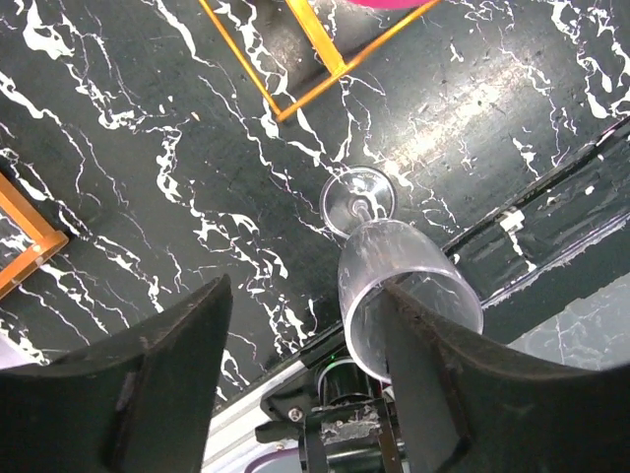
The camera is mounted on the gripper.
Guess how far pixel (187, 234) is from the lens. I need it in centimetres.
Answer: approx. 35.9 centimetres
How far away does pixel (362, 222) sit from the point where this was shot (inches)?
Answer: approx. 13.9 inches
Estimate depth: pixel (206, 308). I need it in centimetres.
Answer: approx. 11.8 centimetres
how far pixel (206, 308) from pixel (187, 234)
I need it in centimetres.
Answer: approx. 25.6 centimetres
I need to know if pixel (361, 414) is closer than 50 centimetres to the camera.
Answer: yep
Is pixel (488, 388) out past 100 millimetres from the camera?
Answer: nope
